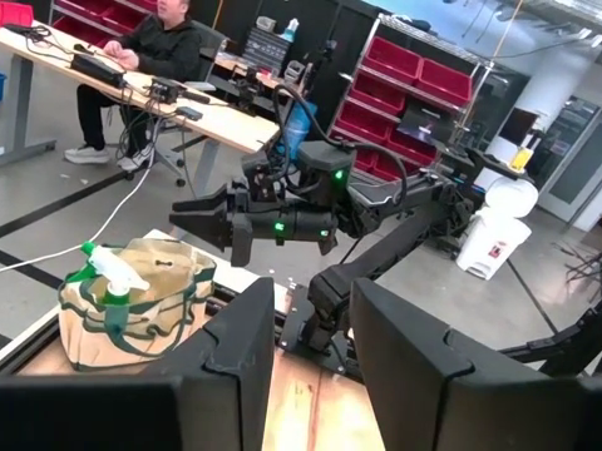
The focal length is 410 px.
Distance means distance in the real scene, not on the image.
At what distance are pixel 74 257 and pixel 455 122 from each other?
153.61 inches

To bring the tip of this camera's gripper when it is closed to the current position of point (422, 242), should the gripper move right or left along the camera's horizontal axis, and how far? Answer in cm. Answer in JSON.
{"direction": "right", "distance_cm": 20.6}

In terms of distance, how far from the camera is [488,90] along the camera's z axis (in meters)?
4.93

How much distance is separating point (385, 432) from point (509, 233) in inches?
159.17

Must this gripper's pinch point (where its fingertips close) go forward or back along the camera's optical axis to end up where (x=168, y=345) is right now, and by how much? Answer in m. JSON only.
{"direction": "forward", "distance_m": 0.425}

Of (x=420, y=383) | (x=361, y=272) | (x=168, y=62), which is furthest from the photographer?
(x=168, y=62)

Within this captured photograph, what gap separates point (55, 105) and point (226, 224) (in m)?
3.85

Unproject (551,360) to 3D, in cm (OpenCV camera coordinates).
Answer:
(39.3, 21.2, 65.5)

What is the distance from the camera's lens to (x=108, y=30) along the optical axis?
13.901 ft

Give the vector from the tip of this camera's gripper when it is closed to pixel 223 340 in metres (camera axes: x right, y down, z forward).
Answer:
(-0.017, 0.000, -0.040)

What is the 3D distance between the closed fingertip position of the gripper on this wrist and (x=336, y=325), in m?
0.59

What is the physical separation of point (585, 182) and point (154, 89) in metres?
5.64

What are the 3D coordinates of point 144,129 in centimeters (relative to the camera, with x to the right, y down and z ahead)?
(-107.4, -65.9, 273.0)

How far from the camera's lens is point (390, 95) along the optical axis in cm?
444.9

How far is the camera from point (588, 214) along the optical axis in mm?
5462

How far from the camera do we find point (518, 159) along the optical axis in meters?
3.74

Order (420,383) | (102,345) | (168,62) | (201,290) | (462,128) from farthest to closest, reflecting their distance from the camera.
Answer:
(462,128)
(168,62)
(201,290)
(102,345)
(420,383)

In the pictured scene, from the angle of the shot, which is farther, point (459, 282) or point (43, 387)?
point (459, 282)

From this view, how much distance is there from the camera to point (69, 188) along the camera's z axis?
2486 millimetres

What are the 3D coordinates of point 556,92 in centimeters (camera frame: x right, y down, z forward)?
(305.9, -160.5, 503.2)

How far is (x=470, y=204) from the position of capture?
724 mm

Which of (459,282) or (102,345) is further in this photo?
(459,282)

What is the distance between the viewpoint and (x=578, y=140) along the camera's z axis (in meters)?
5.36

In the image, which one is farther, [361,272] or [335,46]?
[335,46]

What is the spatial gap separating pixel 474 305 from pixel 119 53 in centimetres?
310.2

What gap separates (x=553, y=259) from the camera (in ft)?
17.39

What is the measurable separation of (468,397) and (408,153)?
181.97 inches
